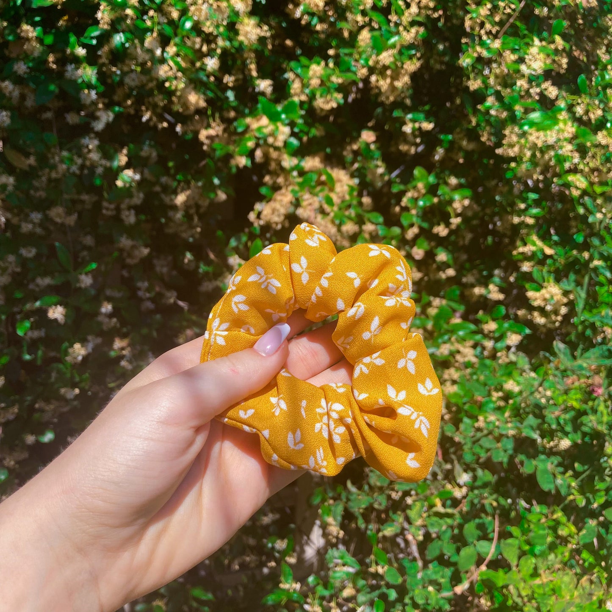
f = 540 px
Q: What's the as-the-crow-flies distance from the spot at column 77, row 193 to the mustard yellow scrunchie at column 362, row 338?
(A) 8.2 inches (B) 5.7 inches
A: B
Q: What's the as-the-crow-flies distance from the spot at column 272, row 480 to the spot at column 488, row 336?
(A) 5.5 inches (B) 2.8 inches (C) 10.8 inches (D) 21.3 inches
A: A
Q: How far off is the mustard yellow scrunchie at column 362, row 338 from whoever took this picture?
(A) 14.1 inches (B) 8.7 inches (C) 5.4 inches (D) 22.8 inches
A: B
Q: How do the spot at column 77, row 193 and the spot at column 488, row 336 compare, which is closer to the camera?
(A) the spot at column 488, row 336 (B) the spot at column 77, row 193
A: B
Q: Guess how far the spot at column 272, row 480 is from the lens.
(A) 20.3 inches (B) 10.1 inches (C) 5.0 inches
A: B
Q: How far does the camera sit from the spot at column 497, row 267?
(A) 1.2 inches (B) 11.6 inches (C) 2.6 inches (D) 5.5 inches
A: B
